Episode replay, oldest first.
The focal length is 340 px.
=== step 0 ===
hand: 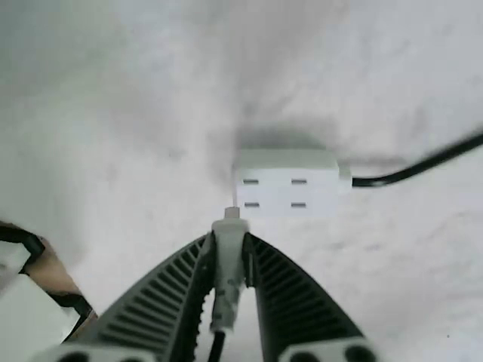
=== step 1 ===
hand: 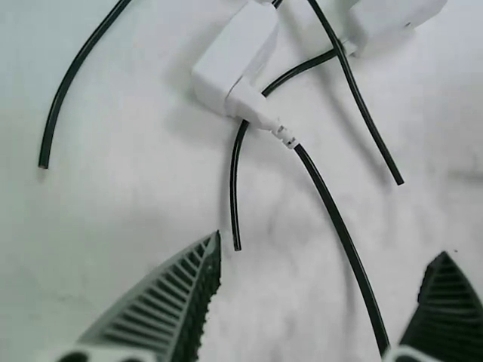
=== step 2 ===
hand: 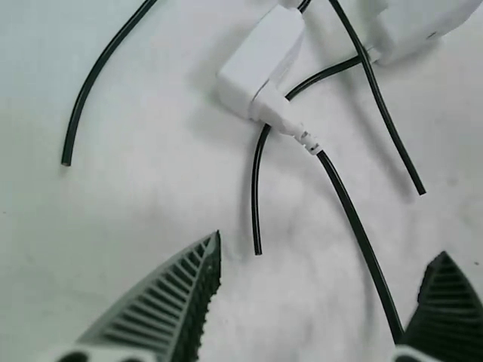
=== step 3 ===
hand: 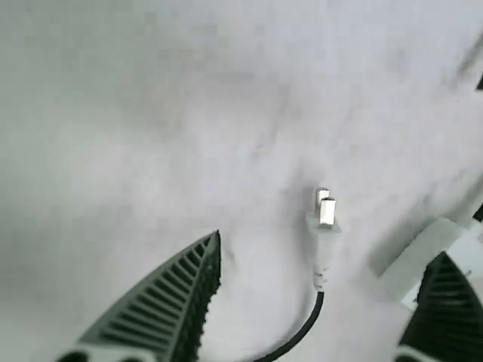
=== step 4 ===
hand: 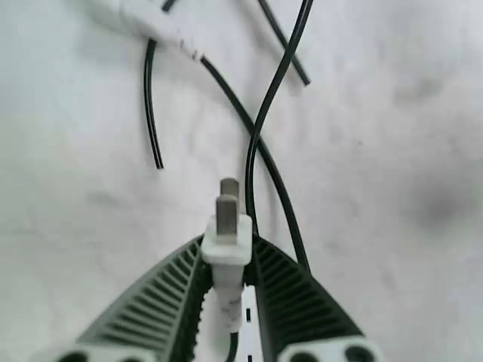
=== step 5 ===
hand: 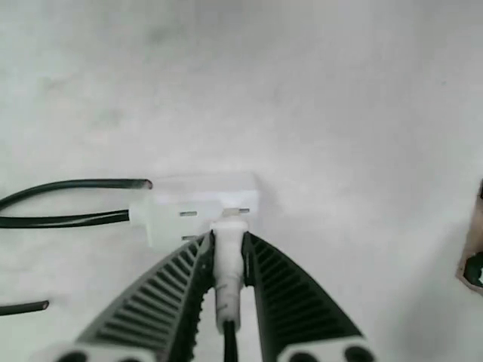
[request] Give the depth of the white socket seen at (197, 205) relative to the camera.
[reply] The depth at the white socket seen at (197, 205) is 6.0 inches.
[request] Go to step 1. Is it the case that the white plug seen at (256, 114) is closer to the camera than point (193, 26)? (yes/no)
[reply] yes
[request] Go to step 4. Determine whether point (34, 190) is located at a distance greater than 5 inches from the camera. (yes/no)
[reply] yes
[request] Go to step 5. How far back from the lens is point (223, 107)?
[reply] The camera sees point (223, 107) at a depth of 5.7 inches.
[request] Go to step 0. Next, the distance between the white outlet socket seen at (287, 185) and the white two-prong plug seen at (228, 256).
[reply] The direct distance between the white outlet socket seen at (287, 185) and the white two-prong plug seen at (228, 256) works out to 2.2 inches.
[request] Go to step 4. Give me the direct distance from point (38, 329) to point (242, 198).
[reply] Between point (38, 329) and point (242, 198), the distance is 5.4 inches.
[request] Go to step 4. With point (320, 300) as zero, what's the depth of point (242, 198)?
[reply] From the viewpoint, point (242, 198) is farther than point (320, 300) by approximately 4.0 inches.
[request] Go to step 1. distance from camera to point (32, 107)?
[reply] From where the picture was taken, point (32, 107) is about 7.4 inches away.
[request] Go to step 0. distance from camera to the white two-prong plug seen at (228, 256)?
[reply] The camera sees the white two-prong plug seen at (228, 256) at a depth of 4.9 inches.
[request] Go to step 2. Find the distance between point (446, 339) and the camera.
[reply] Point (446, 339) appears at a camera distance of 3.1 inches.
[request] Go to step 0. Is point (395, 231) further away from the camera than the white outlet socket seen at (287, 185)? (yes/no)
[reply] yes
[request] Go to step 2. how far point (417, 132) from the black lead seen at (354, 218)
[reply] Straight-line distance, point (417, 132) to the black lead seen at (354, 218): 2.5 inches.
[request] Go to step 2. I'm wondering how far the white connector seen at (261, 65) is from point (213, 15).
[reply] Measured point to point, point (213, 15) and the white connector seen at (261, 65) are 2.9 inches apart.
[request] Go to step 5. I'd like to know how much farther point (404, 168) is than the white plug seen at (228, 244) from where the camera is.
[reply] The range offset of point (404, 168) beyond the white plug seen at (228, 244) is 1.7 inches.
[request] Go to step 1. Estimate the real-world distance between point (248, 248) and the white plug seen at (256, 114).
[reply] Taking depth into account, point (248, 248) and the white plug seen at (256, 114) are 2.6 inches apart.
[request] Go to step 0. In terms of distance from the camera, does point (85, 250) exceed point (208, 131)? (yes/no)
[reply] yes
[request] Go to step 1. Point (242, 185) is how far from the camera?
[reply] Point (242, 185) sits 7.0 inches from the camera.
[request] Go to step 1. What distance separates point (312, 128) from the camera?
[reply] Seen from the camera, point (312, 128) lies at a depth of 7.3 inches.
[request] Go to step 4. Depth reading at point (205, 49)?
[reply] The camera sees point (205, 49) at a depth of 7.6 inches.
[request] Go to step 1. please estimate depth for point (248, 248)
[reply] Looking through the camera, point (248, 248) is about 6.7 inches away.
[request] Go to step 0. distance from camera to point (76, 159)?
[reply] Point (76, 159) is at a depth of 7.4 inches.
